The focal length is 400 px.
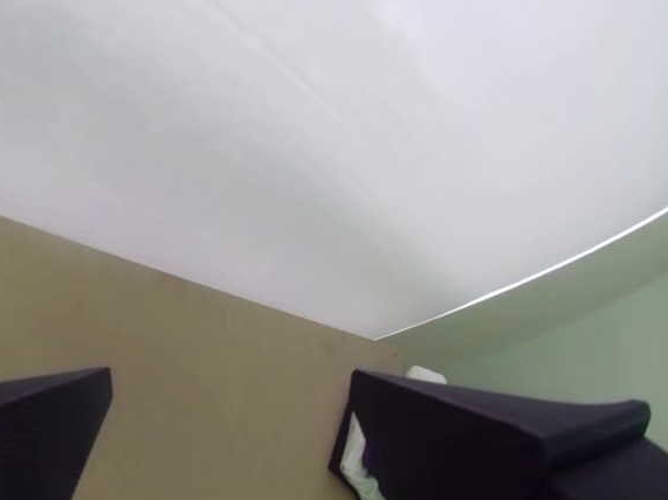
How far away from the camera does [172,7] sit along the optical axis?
0.281 m

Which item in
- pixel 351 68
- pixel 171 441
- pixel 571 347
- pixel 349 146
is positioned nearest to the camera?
pixel 171 441

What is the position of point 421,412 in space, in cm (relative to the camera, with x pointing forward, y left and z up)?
(8.0, -2.0, -3.4)

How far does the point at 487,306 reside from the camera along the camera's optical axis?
1211 millimetres

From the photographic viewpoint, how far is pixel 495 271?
3.181ft

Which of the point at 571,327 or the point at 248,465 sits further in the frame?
the point at 571,327

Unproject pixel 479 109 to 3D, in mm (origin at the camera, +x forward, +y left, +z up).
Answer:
(485, -198, 181)

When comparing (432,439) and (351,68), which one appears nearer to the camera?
(432,439)

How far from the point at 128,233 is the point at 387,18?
0.437 metres

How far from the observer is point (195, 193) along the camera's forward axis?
49.3cm

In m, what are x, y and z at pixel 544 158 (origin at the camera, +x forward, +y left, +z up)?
(0.603, -0.363, 0.154)

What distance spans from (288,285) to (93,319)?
1.566ft

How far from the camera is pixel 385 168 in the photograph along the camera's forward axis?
54.9 centimetres

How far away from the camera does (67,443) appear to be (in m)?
0.066

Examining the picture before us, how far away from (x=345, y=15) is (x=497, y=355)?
6.317 feet

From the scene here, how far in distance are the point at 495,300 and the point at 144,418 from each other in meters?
1.104

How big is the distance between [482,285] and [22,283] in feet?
3.349

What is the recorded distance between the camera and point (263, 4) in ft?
1.005

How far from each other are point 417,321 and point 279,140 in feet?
2.825

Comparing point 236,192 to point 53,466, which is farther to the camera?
point 236,192

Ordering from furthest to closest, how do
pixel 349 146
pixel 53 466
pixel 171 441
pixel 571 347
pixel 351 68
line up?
pixel 571 347 → pixel 349 146 → pixel 351 68 → pixel 171 441 → pixel 53 466

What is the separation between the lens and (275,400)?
49.4cm

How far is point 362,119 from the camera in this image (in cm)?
46.0
